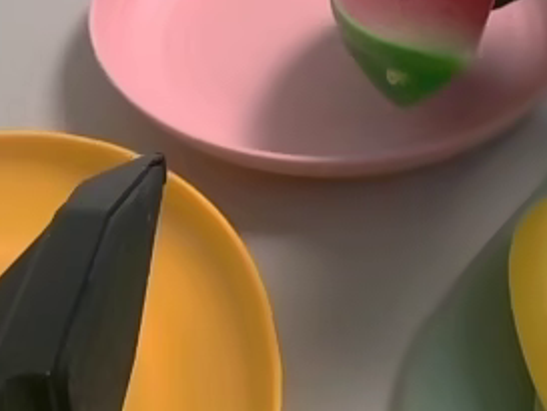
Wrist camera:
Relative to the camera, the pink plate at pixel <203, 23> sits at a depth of 33.3 centimeters.
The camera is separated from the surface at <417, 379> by 23.3 centimeters.
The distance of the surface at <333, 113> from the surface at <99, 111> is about 9.3 centimeters.
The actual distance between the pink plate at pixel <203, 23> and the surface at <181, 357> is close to 15.0 centimeters.
